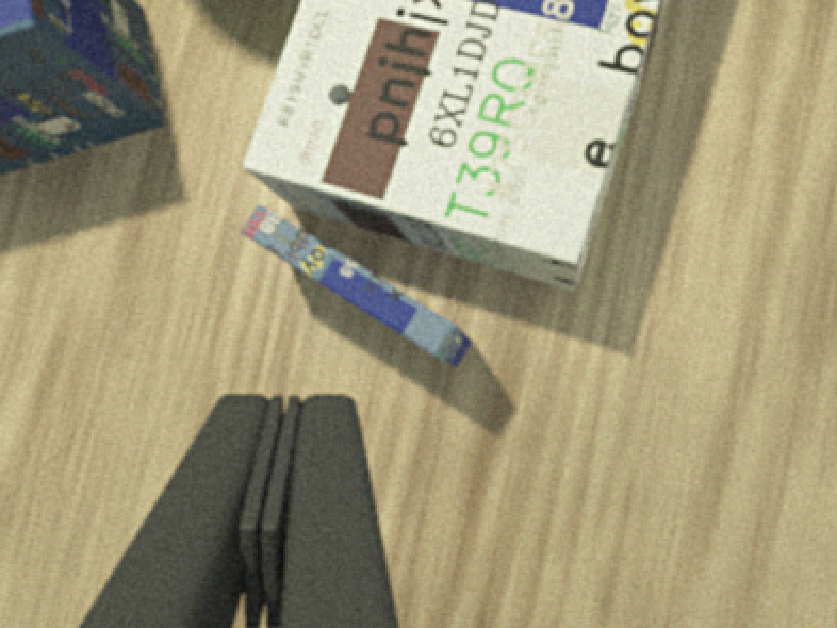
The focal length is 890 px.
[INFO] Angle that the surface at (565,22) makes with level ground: 0°
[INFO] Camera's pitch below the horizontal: 78°
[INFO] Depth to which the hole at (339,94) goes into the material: 9 millimetres
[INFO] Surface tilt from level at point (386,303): 0°
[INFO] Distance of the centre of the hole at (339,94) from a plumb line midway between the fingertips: 96 millimetres
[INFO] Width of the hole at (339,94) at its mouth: 7 millimetres
